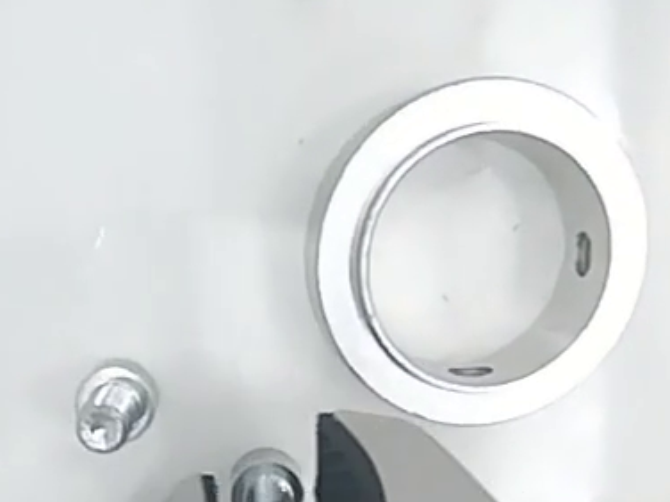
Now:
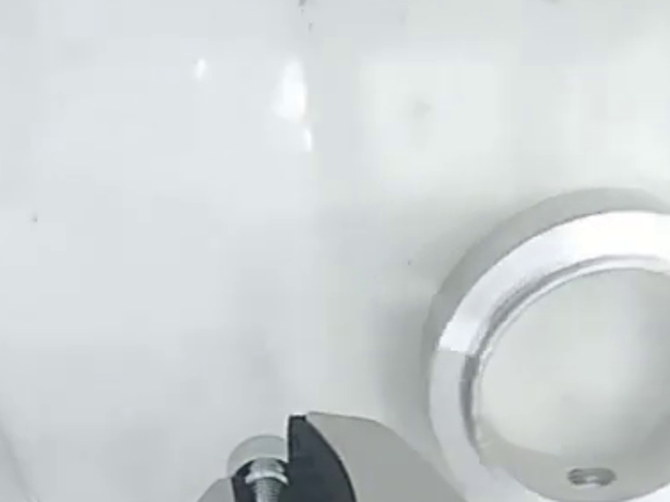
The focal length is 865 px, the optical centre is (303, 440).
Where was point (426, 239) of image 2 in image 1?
[318, 116]
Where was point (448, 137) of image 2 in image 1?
[342, 16]
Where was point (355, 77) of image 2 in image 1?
out of view
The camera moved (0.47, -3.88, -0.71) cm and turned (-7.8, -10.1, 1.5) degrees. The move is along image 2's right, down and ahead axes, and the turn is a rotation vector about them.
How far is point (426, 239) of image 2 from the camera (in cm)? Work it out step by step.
In image 1: (318, 116)
Lens distortion: too large to triangulate
Depth by eye ≈ 13.2 cm
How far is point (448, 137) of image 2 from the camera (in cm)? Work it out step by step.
In image 1: (342, 16)
Lens distortion: too large to triangulate
Depth by eye ≈ 12.4 cm
